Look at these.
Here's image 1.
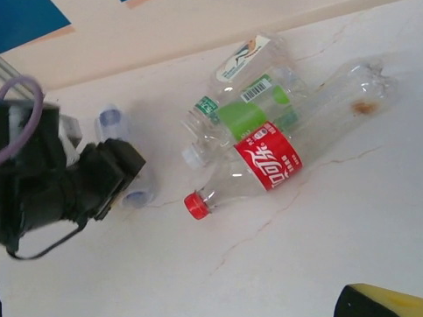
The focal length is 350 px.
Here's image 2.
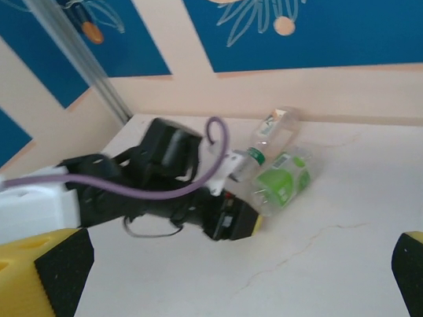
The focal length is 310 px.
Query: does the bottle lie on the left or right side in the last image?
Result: Right
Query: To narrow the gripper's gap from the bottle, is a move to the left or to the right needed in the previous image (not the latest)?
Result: Right
